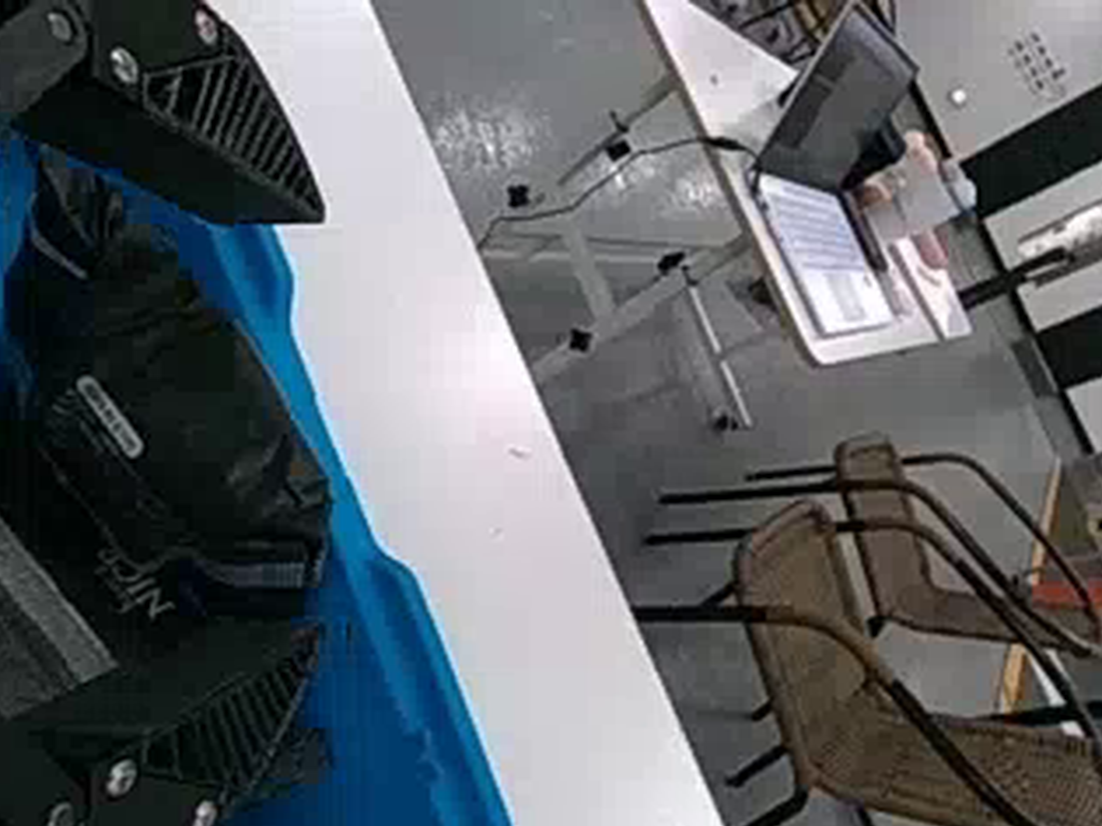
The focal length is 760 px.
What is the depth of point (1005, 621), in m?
1.353
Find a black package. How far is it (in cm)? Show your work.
Location: (166, 435)
Edges: (44, 455), (251, 344)
Size in the image = √((251 - 44)² + (455 - 344)²) = 235 px
Real size ≈ 5.1 cm
Depth = focal length · real size / size in the image = 760 · 5.1 / 235 = 16.5 cm
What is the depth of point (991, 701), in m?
3.289
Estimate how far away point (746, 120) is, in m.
1.121
